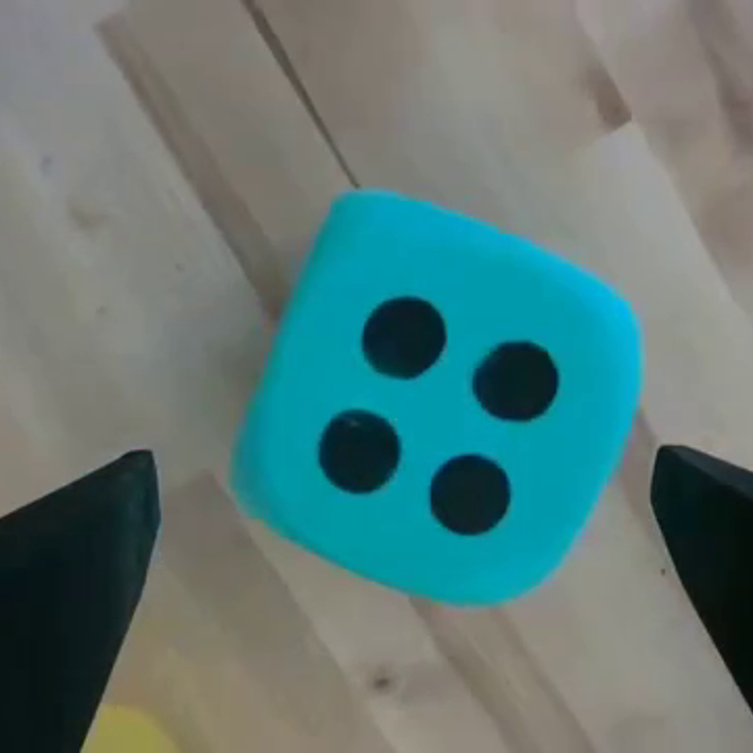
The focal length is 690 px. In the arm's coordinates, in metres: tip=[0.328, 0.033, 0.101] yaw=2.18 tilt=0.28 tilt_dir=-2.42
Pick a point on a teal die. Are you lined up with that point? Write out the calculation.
Teal die: pixel (431, 398)
Where the gripper would land: (417, 447)
Error right in the picture ≈ 0.002 m
Error up in the picture ≈ 0.010 m
Picture right, in the arm's axes = (cos(yaw), sin(yaw)) = (cos(2.18), sin(2.18)) = (-0.572, 0.820)
Picture up, in the arm's axes = (-sin(yaw), cos(yaw)) = (-0.820, -0.572)
Move = error right · picture right + error up · picture up = 0.002 · (-0.572, 0.820) + 0.010 · (-0.820, -0.572) = (-0.009, -0.004) m
New position = tip + move = (0.328, 0.033) + (-0.009, -0.004) = (0.319, 0.029) m
Distance to move = √((-0.009)² + (-0.004)²) = 0.010 m
Lined up (within 0.02 m)? 0.010 < 0.02, so yes
